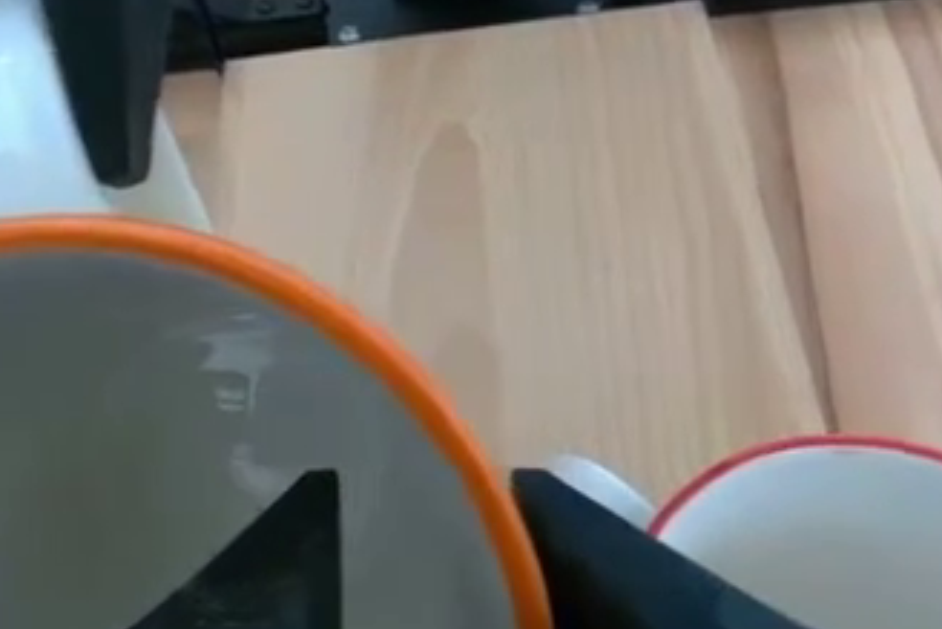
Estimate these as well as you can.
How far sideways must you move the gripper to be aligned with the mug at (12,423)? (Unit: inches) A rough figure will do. left: 2
